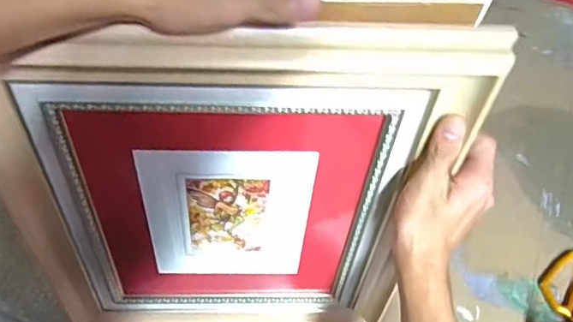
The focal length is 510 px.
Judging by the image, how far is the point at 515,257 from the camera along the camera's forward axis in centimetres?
70.5

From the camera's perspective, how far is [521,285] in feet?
2.222

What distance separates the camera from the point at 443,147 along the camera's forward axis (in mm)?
372

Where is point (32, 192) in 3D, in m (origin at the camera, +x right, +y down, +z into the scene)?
(-0.210, 0.026, 0.407)

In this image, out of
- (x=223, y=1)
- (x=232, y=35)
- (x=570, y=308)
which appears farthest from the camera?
(x=570, y=308)

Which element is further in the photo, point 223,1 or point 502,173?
point 502,173

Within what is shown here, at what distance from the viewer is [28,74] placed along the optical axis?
326 millimetres

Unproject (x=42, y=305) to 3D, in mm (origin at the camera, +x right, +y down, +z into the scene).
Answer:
(-311, 184, 620)

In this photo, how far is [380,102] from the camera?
14.36 inches

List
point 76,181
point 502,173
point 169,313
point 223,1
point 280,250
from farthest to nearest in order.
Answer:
point 502,173 → point 169,313 → point 280,250 → point 76,181 → point 223,1

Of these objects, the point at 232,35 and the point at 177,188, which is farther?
the point at 177,188

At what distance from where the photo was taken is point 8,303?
24.13 inches

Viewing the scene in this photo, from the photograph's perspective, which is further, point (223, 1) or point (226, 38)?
point (226, 38)

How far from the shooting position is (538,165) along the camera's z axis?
2.599 ft

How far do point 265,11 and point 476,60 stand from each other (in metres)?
0.143

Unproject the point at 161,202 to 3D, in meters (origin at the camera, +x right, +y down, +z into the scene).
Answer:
(-0.112, 0.037, 0.445)

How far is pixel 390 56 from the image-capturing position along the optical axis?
340 millimetres

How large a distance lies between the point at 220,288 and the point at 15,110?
29.9cm

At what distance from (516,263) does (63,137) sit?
602 mm

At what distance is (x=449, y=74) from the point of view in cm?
34.3

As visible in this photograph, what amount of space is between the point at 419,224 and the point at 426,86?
0.102 meters

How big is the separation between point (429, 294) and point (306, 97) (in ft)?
0.552

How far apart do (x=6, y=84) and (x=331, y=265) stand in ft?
1.125
